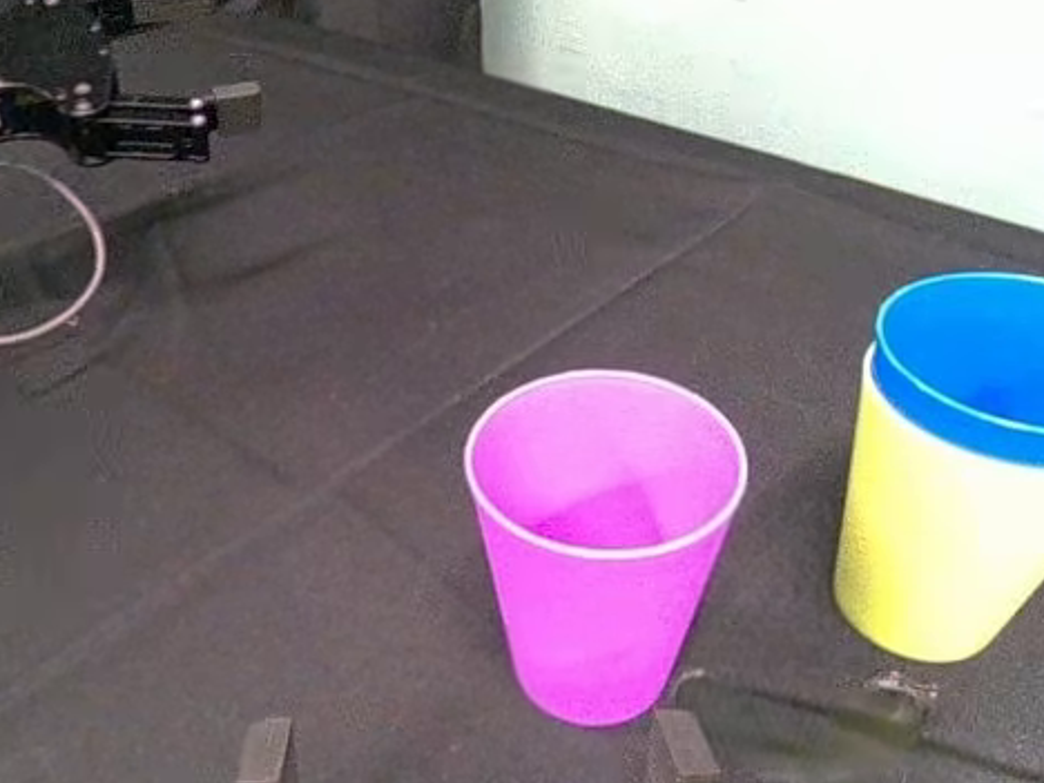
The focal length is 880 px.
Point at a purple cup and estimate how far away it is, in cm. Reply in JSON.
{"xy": [603, 474], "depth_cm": 24.4}
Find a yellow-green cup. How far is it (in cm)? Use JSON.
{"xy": [984, 467], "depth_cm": 19.0}
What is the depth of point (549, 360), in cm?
37.0
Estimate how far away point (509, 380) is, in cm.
36.2
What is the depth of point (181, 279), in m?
0.449
